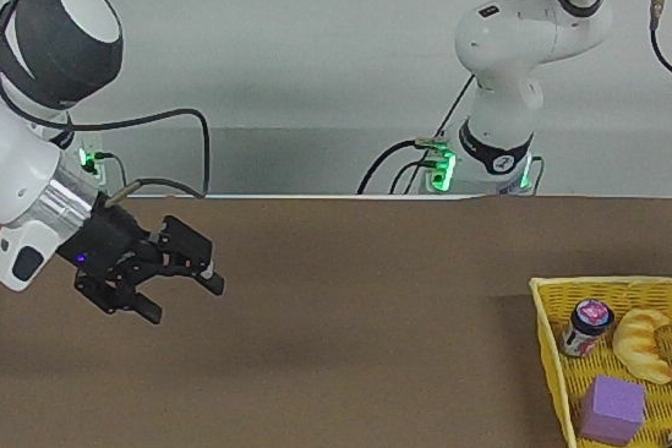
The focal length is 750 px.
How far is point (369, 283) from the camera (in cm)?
114.2
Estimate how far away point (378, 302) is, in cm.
112.3
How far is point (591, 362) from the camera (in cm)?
104.1
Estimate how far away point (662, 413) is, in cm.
100.5
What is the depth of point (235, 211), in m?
1.232
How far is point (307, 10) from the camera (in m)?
1.659
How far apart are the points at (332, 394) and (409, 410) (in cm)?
10.5
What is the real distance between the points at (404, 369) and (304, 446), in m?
0.191
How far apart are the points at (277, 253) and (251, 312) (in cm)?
12.5
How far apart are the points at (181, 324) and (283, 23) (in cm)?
92.0
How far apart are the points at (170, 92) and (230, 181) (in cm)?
32.0
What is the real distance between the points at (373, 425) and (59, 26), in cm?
62.3
